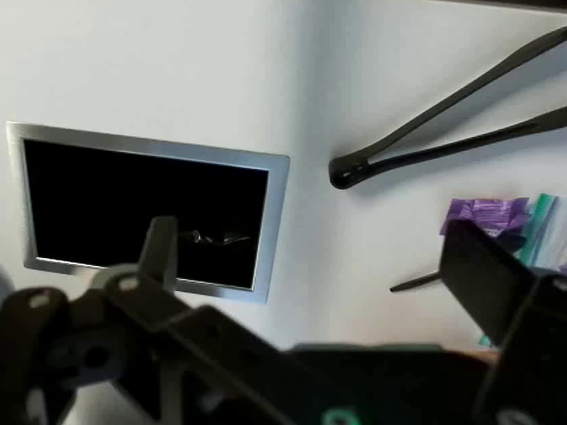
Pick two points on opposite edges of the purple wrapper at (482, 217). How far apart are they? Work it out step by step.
True size ≈ 7.4 cm
Edges: (445, 218), (528, 217)
Size in the image = √((528 - 445)² + (218 - 217)²) = 83 px
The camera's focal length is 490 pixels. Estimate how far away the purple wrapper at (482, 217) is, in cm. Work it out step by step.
Distance = focal length × true size / size in the image = 490 × 7.4 / 83 = 43.7 cm
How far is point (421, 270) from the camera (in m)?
0.516
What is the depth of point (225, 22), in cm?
43.0
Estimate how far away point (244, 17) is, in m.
0.426
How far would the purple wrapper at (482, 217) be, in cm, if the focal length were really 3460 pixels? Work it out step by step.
Distance = focal length × true size / size in the image = 3460 × 7.4 / 83 = 308.5 cm
